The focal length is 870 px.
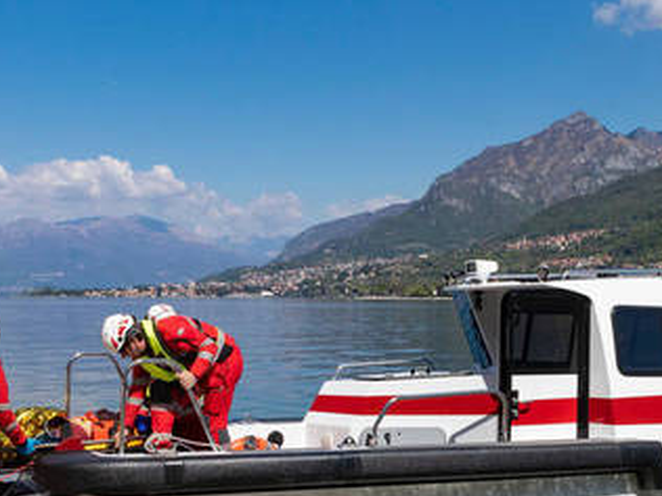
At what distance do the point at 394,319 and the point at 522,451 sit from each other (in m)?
60.9

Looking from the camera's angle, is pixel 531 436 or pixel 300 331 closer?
pixel 531 436

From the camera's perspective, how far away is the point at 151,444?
617 cm

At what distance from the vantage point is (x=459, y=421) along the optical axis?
7085 mm

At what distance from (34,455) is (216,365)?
4.75ft

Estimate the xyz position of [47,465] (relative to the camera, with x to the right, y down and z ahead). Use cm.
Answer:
(-189, 148, 603)

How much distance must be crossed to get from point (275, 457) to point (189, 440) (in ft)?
2.68

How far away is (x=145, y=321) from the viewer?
6542mm

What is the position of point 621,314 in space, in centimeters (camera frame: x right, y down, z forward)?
(240, 56, 697)

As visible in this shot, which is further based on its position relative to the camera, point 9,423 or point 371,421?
point 371,421

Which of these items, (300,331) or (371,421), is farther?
(300,331)

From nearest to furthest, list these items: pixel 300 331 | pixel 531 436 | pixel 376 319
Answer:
pixel 531 436, pixel 300 331, pixel 376 319

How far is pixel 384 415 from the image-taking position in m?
6.63

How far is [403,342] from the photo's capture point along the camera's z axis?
4095 cm

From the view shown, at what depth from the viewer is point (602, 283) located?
705cm

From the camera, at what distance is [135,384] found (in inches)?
266

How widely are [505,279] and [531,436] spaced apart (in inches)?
51.5

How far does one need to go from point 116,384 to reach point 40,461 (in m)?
18.2

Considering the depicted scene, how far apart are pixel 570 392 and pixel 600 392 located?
9.3 inches

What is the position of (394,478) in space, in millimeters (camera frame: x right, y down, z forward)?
(467, 1661, 6154)

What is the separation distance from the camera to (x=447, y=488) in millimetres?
6303

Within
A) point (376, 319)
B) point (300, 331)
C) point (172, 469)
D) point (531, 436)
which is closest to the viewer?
point (172, 469)

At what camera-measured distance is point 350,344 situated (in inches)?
1610
